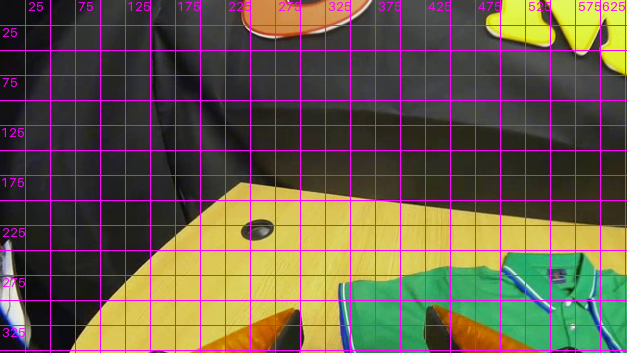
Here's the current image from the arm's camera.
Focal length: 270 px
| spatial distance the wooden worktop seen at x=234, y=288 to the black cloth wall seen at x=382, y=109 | 0.347 m. |
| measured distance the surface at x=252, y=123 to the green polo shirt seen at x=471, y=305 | 0.481 m. |
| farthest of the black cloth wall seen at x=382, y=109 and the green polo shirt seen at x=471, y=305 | The black cloth wall. |
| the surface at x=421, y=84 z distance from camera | 0.339 m. |
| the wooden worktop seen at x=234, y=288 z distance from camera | 0.281 m. |
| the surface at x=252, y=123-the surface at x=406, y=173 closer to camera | The surface at x=406, y=173. |
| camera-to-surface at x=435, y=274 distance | 0.264 m. |
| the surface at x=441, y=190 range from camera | 0.392 m. |
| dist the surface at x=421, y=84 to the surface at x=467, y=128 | 0.101 m. |
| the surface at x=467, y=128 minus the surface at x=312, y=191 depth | -0.174 m. |
